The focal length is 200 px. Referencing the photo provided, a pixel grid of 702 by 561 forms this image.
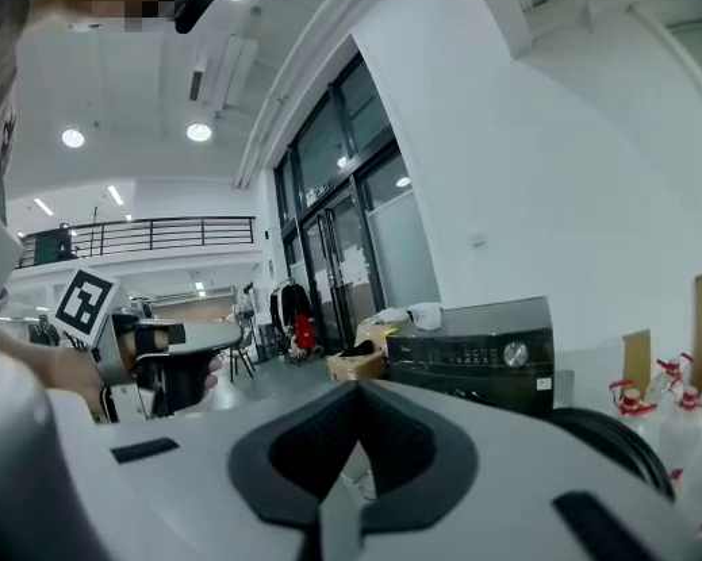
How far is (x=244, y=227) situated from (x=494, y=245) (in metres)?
6.006

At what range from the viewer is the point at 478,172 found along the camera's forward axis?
1168mm

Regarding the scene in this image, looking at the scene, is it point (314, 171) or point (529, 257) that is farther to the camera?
point (314, 171)

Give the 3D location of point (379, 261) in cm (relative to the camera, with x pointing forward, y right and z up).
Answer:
(249.2, 35.1, 23.5)

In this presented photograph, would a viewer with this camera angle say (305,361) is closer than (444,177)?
No

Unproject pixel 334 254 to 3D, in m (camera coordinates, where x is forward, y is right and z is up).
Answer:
(3.137, -0.253, 0.400)

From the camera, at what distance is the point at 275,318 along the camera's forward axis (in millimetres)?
3859

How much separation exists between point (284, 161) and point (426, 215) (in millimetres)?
4587

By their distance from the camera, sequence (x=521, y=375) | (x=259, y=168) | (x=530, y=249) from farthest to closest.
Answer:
(x=259, y=168) > (x=530, y=249) > (x=521, y=375)

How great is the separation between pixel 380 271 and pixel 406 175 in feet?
3.796

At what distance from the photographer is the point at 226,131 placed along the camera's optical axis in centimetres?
395.5

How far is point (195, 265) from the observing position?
424.8cm

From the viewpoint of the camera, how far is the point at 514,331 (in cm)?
45.2

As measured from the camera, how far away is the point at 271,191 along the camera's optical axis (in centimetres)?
480.1

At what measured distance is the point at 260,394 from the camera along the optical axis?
2389 mm

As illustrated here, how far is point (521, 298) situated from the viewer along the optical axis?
42.03 inches

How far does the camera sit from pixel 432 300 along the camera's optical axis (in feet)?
6.472

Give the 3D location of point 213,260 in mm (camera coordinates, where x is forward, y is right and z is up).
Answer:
(4536, -3436, 498)

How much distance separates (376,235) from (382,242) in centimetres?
13.0

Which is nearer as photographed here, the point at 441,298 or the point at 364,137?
the point at 441,298

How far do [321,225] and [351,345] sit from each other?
198.0cm

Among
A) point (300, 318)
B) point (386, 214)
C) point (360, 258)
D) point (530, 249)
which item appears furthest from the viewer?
point (300, 318)

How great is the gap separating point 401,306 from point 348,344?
117.5 cm
